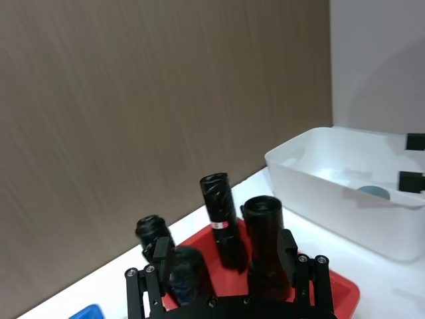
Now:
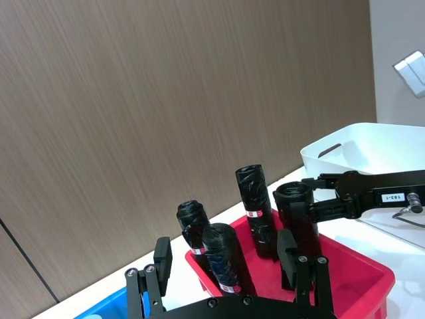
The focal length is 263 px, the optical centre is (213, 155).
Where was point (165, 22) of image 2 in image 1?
[122, 10]
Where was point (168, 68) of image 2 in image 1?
[125, 62]
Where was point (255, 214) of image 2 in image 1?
[220, 226]
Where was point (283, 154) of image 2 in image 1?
[246, 156]
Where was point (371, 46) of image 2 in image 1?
[330, 51]
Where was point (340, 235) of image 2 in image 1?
[303, 242]
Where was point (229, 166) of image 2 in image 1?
[191, 169]
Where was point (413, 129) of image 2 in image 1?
[369, 137]
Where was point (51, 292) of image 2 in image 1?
out of view
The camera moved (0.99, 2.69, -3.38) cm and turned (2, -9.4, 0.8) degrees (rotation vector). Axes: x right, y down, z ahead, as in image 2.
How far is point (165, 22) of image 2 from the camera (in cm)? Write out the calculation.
In image 1: (122, 10)
Lens distortion: small
Without the rotation = (122, 10) rotated by (-2, 9.4, -0.8) degrees = (167, 28)
Shift in y = 28 - 22 = 6 px, too small to triangulate
Estimated depth ≈ 50.9 cm
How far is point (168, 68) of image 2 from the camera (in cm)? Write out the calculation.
In image 1: (125, 62)
Lens distortion: small
Without the rotation = (125, 62) rotated by (-2, 9.4, -0.8) degrees = (170, 77)
Shift in y = 77 - 68 = 9 px, too small to triangulate
Estimated depth ≈ 52.8 cm
